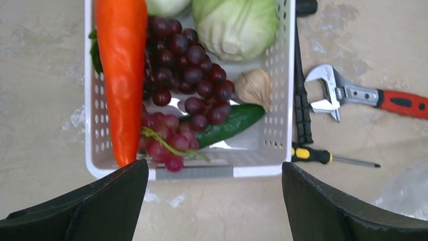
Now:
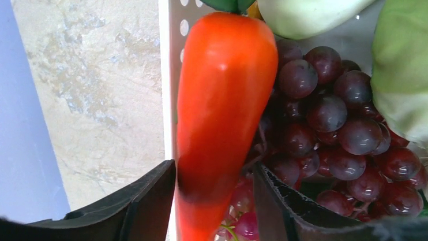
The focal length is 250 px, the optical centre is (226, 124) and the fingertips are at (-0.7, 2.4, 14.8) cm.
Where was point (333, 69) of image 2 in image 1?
[179, 27]
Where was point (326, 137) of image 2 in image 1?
[180, 62]
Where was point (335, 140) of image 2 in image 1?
[185, 63]
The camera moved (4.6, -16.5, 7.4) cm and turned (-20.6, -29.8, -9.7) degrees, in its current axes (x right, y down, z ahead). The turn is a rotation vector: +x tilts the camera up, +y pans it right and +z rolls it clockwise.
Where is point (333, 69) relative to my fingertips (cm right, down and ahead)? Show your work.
In image 1: (179, 27)
Lens distortion: small
With the camera's turn undone = (179, 27) rotated by (20.6, 29.8, 9.7) degrees = (353, -109)
Shift in y = -109 − 69 = -178 px
Pixels from centre = -109 − 124 = -233 px
Depth = (focal length × move down − pixels from centre × move ahead) ÷ shift = (250 × (-16.5) − (-233) × 7.4) ÷ (-178) = (-4125 − (-1724.2)) ÷ (-178) = -2400.8 ÷ (-178) = 13.5 cm
Right of the camera = (x − centre x) × depth ÷ focal length = (333 − 226) × 13.5 ÷ 250 = 5.8 cm
Down from the camera = (y − centre y) × depth ÷ focal length = (69 − 124) × 13.5 ÷ 250 = -3.0 cm
From the fingertips = (right, down, depth) − fingertips = (5.8, -3.0, 13.5) − (-0.7, 2.4, 14.8) = (6.5, -5.4, -1.3) cm
Between the fingers? no
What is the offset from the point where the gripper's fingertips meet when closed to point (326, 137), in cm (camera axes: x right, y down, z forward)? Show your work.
In image 1: (180, 62)
Lens distortion: small
With the camera's turn undone = (180, 62) rotated by (20.6, 29.8, 9.7) degrees = (343, -54)
Shift in y = -54 − 137 = -191 px
Pixels from centre = -54 − 124 = -178 px
Depth = (focal length × move down − pixels from centre × move ahead) ÷ shift = (250 × (-16.5) − (-178) × 7.4) ÷ (-191) = (-4125 − (-1317.2)) ÷ (-191) = -2807.8 ÷ (-191) = 14.7 cm
Right of the camera = (x − centre x) × depth ÷ focal length = (326 − 226) × 14.7 ÷ 250 = 5.9 cm
Down from the camera = (y − centre y) × depth ÷ focal length = (137 − 124) × 14.7 ÷ 250 = 0.8 cm
From the fingertips = (right, down, depth) − fingertips = (5.9, 0.8, 14.7) − (-0.7, 2.4, 14.8) = (6.6, -1.6, -0.1) cm
Between the fingers? no
